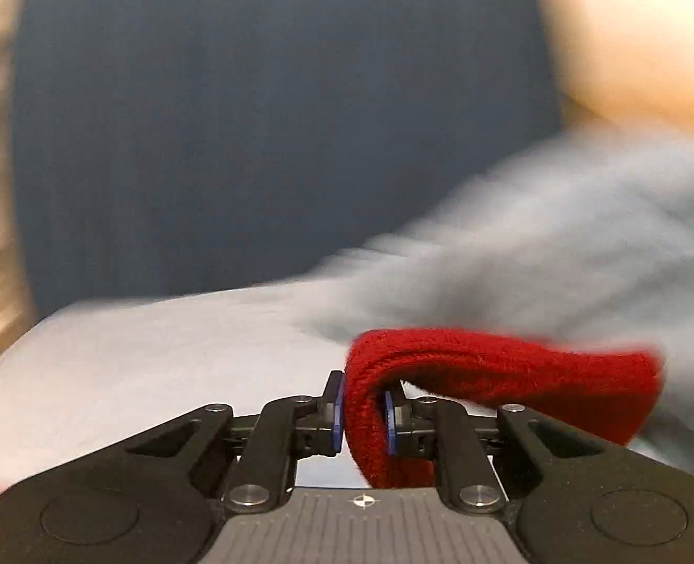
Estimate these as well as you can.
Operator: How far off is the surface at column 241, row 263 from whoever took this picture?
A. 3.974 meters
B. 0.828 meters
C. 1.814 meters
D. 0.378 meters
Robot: B
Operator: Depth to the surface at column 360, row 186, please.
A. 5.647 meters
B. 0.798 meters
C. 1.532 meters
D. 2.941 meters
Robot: B
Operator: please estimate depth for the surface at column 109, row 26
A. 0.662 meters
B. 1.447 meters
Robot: A
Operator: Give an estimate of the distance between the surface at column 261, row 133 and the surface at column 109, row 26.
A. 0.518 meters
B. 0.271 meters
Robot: A
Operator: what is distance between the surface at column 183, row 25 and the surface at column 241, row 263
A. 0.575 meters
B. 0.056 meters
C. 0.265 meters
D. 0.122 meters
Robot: A
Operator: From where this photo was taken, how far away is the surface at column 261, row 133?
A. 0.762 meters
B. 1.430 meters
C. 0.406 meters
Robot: A
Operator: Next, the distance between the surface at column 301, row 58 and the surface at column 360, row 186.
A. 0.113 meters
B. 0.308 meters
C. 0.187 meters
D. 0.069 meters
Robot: B
